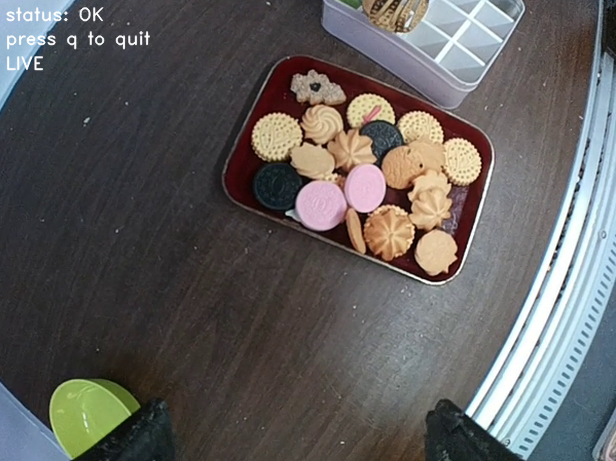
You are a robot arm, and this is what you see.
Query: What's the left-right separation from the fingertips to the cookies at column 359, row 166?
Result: Right by 5.2 cm
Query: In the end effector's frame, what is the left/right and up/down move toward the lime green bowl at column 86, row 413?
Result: Left by 23.2 cm, down by 20.5 cm
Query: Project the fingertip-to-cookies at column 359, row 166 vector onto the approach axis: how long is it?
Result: Approx. 23.6 cm
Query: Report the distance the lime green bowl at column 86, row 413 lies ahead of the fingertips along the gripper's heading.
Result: Approx. 13.1 cm
